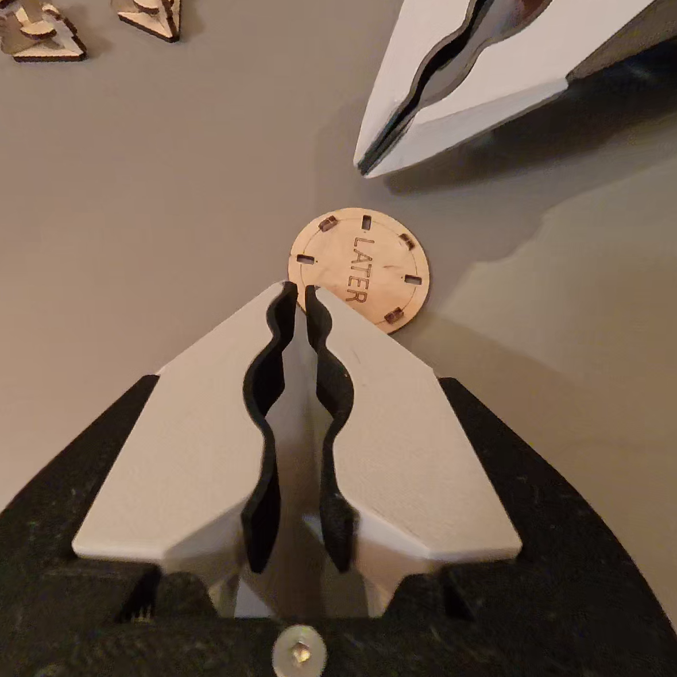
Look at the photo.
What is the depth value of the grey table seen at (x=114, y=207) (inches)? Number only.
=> 6.7
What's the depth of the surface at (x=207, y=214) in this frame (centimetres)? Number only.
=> 17.5
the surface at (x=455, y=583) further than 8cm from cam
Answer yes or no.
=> no
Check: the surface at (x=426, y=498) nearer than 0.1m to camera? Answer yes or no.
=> yes
